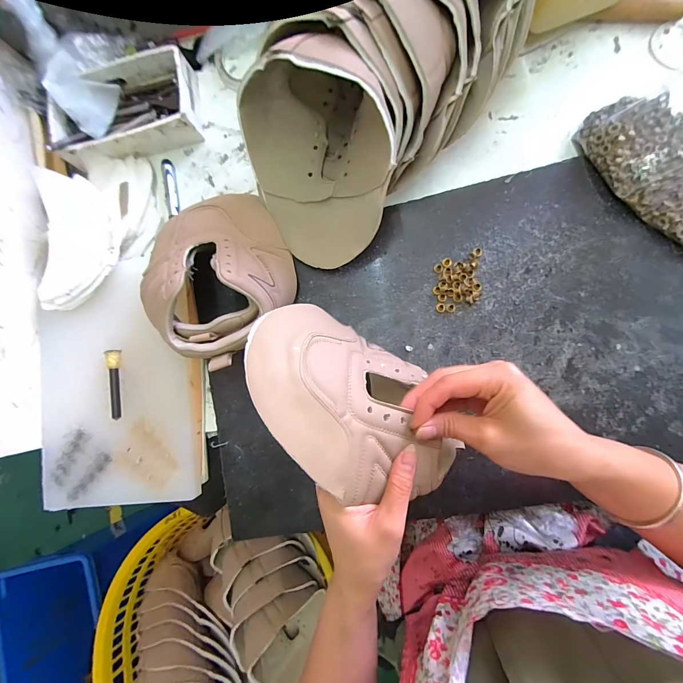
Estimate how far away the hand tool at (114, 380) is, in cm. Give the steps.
Opposite edges: (112, 350), (113, 419)
Physical size parallel to the image plane ~ 8.4 cm
Size in the image = sqrt((113 - 112)**2 + (419 - 350)**2) = 69 px
Focal length ~ 330 px
Distance from the camera = focal length * physical size / size in the image = 330 * 8.4 / 69 = 40.2 cm
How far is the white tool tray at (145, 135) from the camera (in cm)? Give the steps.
Opposite edges: (48, 128), (199, 90)
Physical size parallel to the image plane ~ 20.1 cm
Size in the image = sqrt((199 - 48)**2 + (128 - 90)**2) = 156 px
Distance from the camera = focal length * physical size / size in the image = 330 * 20.1 / 156 = 42.5 cm
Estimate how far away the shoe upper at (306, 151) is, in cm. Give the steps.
Opposite edges: (288, 37), (354, 258)
Physical size parallel to the image plane ~ 22.8 cm
Size in the image = sqrt((354 - 288)**2 + (258 - 37)**2) = 231 px
Distance from the camera = focal length * physical size / size in the image = 330 * 22.8 / 231 = 32.6 cm
